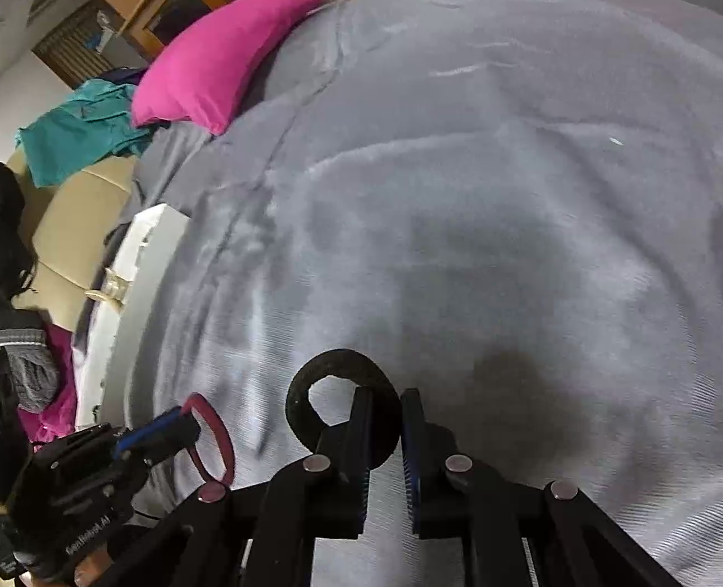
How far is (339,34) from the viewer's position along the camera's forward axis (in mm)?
438

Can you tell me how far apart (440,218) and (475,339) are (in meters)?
0.081

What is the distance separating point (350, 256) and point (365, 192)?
57 mm

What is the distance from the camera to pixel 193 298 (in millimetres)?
306

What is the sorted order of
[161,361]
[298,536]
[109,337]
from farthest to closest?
[109,337] > [161,361] > [298,536]

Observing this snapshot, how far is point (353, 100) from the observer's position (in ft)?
1.130

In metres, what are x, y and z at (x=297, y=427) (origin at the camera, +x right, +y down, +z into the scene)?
(-0.025, 0.052, 0.124)

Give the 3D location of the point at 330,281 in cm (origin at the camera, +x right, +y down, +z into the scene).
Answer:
(-2.0, -0.8, 22.4)

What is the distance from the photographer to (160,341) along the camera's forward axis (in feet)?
1.019

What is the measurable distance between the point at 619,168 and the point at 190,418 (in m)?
0.290

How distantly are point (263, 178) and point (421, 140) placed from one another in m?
0.191

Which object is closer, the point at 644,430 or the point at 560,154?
the point at 644,430

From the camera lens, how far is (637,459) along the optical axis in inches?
3.36

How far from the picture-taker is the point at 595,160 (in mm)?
159

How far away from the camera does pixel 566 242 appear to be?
15.0 cm

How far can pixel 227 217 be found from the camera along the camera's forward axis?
348 millimetres

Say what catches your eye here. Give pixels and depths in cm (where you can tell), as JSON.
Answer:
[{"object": "blanket", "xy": [487, 194], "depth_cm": 18.9}, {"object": "red ring", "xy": [215, 439]}, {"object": "dark ring", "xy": [345, 406]}]
